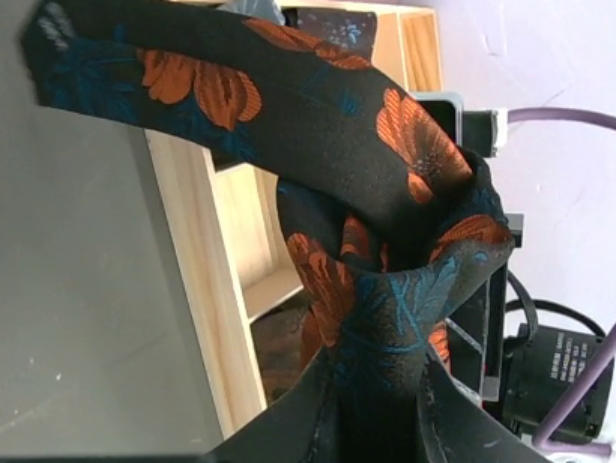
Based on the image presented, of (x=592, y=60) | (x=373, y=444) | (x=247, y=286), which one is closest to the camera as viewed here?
(x=373, y=444)

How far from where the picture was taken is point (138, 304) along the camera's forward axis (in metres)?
0.415

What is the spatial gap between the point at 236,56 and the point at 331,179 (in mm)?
27

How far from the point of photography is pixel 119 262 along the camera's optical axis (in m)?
0.402

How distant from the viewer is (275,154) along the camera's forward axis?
0.356 feet

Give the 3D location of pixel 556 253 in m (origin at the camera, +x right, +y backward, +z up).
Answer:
(0.320, -0.726, -0.027)

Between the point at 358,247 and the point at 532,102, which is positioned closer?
the point at 358,247

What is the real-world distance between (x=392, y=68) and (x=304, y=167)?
0.579 m

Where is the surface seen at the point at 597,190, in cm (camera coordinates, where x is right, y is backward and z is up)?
(34.9, -67.8, 5.1)

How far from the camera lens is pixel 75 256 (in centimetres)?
37.6

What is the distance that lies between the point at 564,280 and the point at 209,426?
49.4cm

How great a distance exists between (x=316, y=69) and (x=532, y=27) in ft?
2.163

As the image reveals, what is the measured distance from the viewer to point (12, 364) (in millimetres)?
342

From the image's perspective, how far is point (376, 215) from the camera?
0.112 m

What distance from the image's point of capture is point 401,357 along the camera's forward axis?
10.6cm

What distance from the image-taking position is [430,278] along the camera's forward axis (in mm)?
104

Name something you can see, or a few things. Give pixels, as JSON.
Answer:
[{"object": "floral tie", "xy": [340, 114]}]
